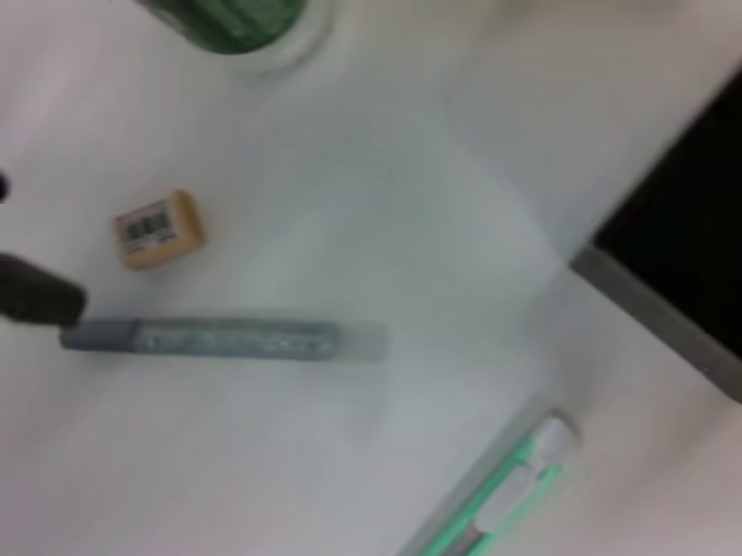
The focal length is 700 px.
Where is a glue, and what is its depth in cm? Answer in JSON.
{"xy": [220, 339], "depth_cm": 26.8}
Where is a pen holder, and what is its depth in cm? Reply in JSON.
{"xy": [684, 290], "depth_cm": 14.7}
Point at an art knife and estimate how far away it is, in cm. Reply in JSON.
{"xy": [510, 492], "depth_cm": 24.6}
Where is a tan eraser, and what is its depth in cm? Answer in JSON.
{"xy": [160, 228], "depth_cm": 27.5}
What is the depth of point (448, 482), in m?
0.260
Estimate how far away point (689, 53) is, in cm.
24.9
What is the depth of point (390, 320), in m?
0.267
